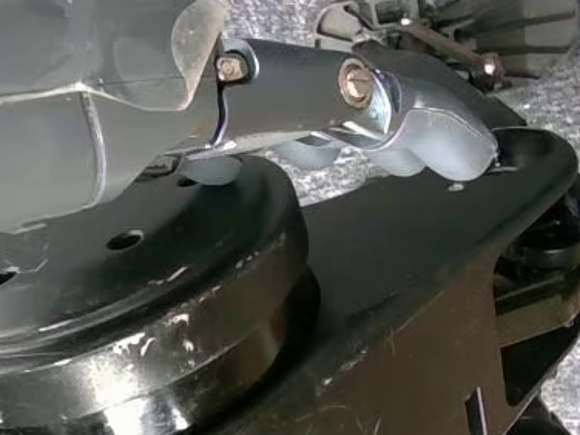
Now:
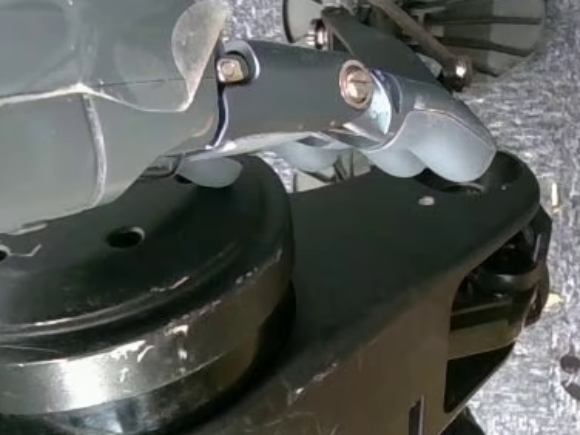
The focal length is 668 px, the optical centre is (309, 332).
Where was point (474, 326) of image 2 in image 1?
[523, 307]
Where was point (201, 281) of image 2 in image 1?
[200, 271]
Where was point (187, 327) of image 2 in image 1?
[188, 316]
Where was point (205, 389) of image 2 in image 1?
[224, 385]
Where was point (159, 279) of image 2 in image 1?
[157, 273]
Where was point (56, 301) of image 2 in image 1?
[58, 306]
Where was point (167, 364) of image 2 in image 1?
[173, 357]
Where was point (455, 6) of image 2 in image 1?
[484, 17]
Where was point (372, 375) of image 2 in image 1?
[412, 363]
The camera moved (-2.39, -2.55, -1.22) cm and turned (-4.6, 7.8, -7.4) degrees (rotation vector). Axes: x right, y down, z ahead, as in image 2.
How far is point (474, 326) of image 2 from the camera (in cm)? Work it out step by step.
Same point in image 1: (523, 307)
Lens distortion: small
Corrected for the turn = (523, 307) rotated by (4.6, -7.8, 7.4) degrees = (432, 276)
Parallax in y = 276 - 326 = -50 px
Pixels from centre = 276 - 332 = -56 px
Depth = (focal length * move down - pixels from centre * move ahead) / parallax = (668 * (-2.55) - (-56) * (-1.22)) / (-50) = (-1703.4 - 68.32) / (-50) = -1771.72 / (-50) = 35.4 cm
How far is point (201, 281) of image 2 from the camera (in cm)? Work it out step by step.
Same point in image 1: (200, 271)
Lens distortion: small
Corrected for the turn = (200, 271) rotated by (4.6, -7.8, 7.4) degrees = (115, 193)
Parallax in y = 193 - 281 = -88 px
Pixels from centre = 193 - 332 = -139 px
Depth = (focal length * move down - pixels from centre * move ahead) / parallax = (668 * (-2.55) - (-139) * (-1.22)) / (-88) = (-1703.4 - 169.58) / (-88) = -1872.98 / (-88) = 21.3 cm
